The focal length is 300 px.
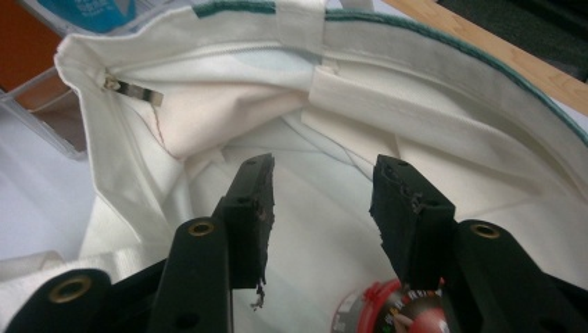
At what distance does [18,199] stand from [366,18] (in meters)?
0.255

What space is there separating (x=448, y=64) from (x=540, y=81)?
0.984ft

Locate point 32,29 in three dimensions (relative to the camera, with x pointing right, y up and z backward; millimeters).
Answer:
(-172, 90, -198)

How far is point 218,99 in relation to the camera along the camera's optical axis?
182 millimetres

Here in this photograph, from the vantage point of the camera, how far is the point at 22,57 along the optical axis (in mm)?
188

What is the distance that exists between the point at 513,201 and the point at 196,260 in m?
0.193

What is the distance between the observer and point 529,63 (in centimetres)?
35.1

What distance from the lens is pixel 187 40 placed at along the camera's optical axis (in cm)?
16.3

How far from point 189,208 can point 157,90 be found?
0.076m

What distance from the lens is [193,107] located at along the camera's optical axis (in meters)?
0.183

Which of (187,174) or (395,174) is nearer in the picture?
(395,174)

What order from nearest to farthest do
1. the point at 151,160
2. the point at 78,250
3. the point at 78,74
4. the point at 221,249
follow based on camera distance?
the point at 221,249 < the point at 78,74 < the point at 151,160 < the point at 78,250

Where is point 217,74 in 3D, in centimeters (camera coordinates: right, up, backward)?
(-4.5, 5.4, -17.6)

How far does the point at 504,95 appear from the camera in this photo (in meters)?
0.131

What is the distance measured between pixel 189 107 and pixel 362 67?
0.342ft

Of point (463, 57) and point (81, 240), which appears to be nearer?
point (463, 57)

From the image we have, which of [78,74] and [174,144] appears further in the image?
[174,144]

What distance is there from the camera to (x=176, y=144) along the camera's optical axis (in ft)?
0.590

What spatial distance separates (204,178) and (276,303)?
0.102 m

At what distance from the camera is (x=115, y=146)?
0.153 meters

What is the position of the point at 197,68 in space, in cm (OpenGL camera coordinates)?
(-5.6, 5.7, -17.7)

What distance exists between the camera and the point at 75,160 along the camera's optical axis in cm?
22.7

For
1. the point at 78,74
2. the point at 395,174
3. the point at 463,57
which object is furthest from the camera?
the point at 78,74
